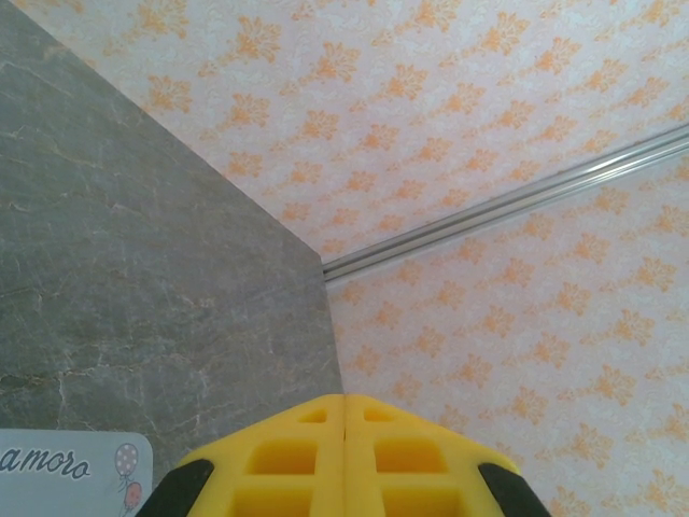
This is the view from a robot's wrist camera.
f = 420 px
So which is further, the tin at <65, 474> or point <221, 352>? That's point <221, 352>.
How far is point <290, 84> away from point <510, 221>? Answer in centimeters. It's about 48.6 cm.
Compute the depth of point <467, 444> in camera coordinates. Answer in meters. Maybe 0.069 m.
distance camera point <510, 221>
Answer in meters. It's 0.782 m away.
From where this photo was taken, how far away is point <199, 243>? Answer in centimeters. I'd estimate 50.4 cm.
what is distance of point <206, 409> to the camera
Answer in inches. The depth is 16.4 in.
